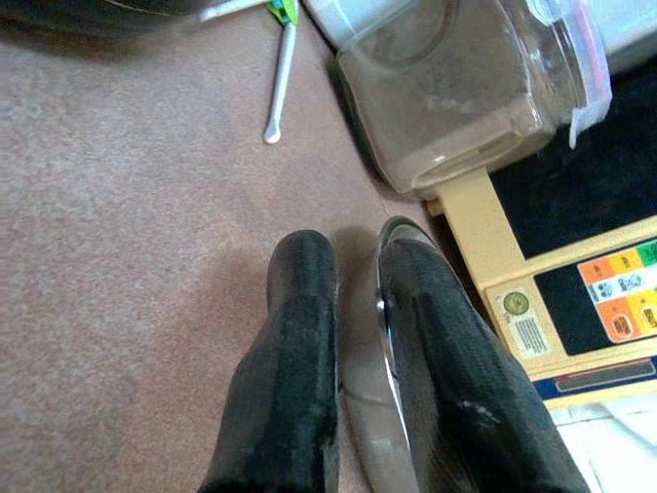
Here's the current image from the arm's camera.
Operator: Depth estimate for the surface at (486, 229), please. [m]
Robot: about 0.340 metres
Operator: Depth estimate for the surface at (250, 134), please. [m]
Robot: about 0.169 metres
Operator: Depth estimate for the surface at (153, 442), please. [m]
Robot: about 0.089 metres
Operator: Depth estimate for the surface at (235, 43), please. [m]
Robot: about 0.183 metres
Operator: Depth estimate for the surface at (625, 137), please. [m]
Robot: about 0.297 metres
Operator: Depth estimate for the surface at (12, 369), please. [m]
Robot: about 0.072 metres
